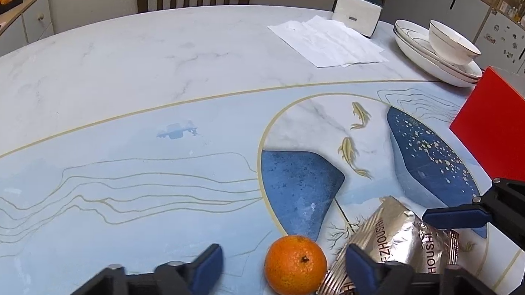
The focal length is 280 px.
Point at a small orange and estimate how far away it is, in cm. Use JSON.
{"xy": [296, 266], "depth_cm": 14.7}
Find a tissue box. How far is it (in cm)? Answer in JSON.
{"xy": [357, 13], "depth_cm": 44.9}
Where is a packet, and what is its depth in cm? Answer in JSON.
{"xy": [393, 234], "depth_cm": 16.8}
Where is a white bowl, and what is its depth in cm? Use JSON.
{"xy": [448, 43], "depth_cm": 37.9}
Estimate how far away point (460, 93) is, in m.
0.43
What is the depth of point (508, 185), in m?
0.17
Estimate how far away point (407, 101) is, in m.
0.35
